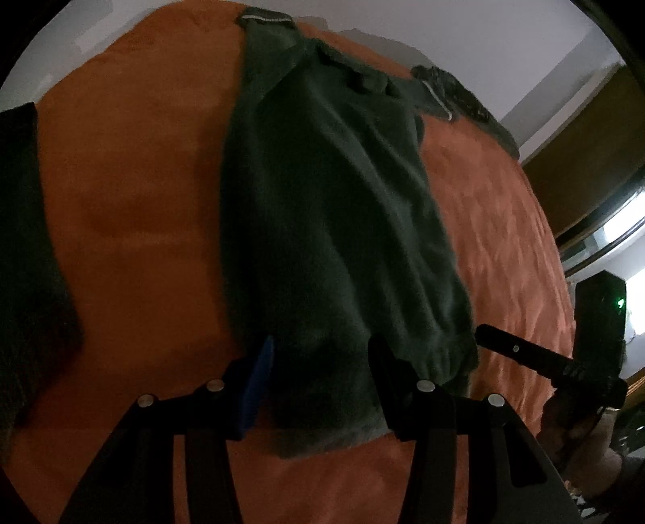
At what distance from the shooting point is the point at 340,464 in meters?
0.162

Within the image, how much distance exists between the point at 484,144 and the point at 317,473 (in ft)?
3.047

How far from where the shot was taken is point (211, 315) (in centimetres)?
17.5

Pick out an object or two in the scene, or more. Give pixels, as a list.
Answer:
- dark folded garment (24, 258)

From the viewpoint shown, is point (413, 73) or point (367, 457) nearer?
point (367, 457)

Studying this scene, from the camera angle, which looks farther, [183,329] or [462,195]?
[462,195]

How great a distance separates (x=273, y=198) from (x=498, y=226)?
0.460 meters

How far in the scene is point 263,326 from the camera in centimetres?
16.4

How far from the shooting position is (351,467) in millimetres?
162

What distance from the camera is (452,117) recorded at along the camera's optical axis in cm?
57.8

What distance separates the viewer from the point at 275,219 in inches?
7.15

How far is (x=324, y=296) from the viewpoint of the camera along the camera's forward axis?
0.164 metres

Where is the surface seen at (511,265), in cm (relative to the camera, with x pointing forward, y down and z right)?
(37.6, -1.0, 36.5)

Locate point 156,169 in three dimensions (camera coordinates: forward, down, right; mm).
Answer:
(194, -102, -167)

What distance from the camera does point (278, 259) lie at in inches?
6.82

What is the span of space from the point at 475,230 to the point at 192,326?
42.3cm

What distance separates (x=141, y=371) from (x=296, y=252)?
15.0 cm
